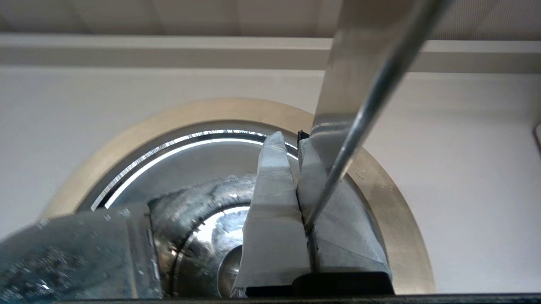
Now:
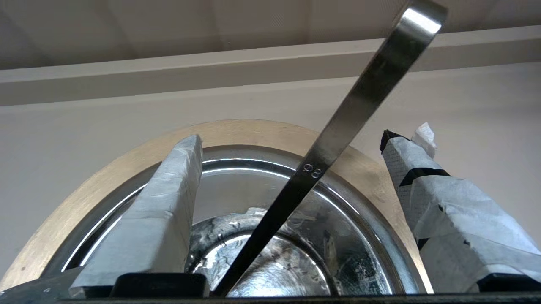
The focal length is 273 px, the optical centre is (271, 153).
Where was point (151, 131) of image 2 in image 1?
[172, 100]
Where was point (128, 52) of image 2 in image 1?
[157, 29]
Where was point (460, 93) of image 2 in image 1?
[446, 95]
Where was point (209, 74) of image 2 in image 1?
[226, 56]
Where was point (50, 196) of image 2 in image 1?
[83, 146]
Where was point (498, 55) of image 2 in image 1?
[485, 64]
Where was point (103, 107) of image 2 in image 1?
[131, 76]
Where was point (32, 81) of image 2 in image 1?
[74, 47]
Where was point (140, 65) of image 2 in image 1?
[167, 42]
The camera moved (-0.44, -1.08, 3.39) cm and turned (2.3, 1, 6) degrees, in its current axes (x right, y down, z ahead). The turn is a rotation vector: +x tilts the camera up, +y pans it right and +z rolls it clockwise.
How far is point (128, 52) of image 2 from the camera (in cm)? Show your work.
Match in image 1: (157, 29)
Lens distortion: small
With the camera's turn undone = (157, 29) rotated by (-2.3, -1, -6) degrees = (142, 54)
Shift in x = 142 - 128 = 14 px
Pixels from centre = 142 - 271 = -129 px
Depth = (focal length * move right - pixels from centre * move ahead) / shift = (273 * (-0.44) - (-129) * 3.39) / 14 = (-120.12 - (-437.31)) / 14 = 317.19 / 14 = 22.7 cm
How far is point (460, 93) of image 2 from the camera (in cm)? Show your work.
Match in image 1: (446, 95)
Lens distortion: small
With the camera's turn undone = (446, 95) rotated by (-2.3, -1, -6) degrees = (432, 90)
Shift in x = 432 - 460 = -28 px
Pixels from centre = 432 - 271 = 161 px
Depth = (focal length * move right - pixels from centre * move ahead) / shift = (273 * (-0.44) - 161 * 3.39) / (-28) = (-120.12 - 545.79) / (-28) = -665.91 / (-28) = 23.8 cm
